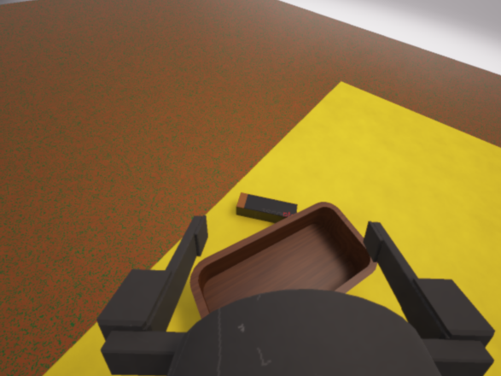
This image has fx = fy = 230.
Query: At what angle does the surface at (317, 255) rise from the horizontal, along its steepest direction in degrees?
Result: 0°
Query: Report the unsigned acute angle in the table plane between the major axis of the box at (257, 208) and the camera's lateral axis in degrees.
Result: 13°
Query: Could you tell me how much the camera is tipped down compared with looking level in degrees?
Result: 54°
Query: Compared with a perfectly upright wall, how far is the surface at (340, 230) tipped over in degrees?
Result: 0°
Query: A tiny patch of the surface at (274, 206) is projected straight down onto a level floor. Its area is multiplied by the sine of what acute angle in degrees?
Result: 90°
